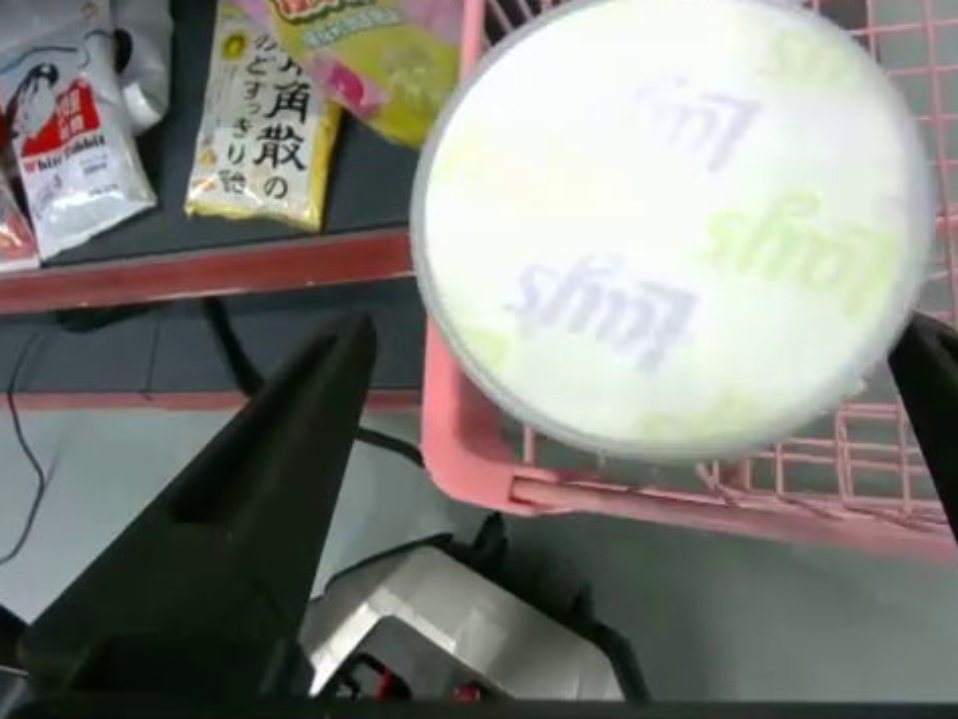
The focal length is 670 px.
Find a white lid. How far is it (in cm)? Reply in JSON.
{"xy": [675, 219], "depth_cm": 8.6}
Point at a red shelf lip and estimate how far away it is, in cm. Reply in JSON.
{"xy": [361, 256], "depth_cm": 51.1}
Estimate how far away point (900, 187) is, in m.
0.082
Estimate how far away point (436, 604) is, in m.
0.724
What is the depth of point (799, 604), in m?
0.861
